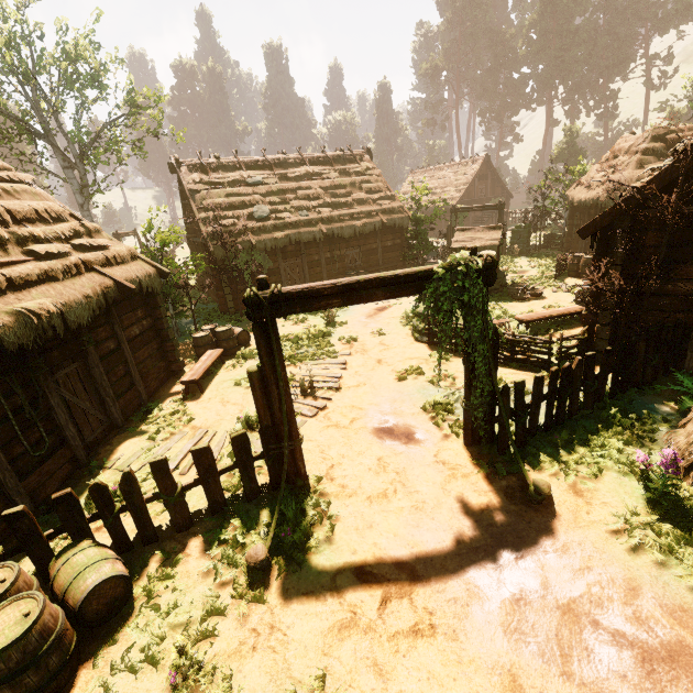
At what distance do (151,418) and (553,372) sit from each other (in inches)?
376

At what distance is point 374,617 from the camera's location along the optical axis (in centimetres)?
434

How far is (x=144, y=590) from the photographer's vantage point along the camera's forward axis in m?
4.88

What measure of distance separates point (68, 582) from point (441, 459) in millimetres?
5865

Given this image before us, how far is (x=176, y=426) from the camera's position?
884 centimetres

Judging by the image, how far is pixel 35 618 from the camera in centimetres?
370

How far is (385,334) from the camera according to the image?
13.2 m

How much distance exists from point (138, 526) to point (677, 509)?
316 inches

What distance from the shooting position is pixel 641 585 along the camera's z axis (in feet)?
14.0

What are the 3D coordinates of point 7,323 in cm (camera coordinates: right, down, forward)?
(-587, -39, 608)

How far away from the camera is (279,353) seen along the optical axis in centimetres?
558

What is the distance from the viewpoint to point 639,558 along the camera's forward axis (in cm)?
456

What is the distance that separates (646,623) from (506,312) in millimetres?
10971

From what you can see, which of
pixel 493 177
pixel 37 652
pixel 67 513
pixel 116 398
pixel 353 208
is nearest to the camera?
pixel 37 652

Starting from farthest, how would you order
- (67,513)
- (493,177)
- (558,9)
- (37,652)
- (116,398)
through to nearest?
(558,9), (493,177), (116,398), (67,513), (37,652)

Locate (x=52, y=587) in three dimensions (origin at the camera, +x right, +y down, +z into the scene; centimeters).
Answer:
(-383, 314, 458)

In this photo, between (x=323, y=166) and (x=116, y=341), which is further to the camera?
(x=323, y=166)

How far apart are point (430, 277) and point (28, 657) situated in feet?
21.3

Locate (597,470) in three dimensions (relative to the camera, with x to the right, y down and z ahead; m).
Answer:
(4.22, 2.07, 5.91)

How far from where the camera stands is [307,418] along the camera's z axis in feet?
28.3

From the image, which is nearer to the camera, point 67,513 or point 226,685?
point 226,685

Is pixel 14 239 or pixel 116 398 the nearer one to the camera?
pixel 14 239

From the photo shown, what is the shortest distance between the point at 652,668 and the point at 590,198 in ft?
71.8
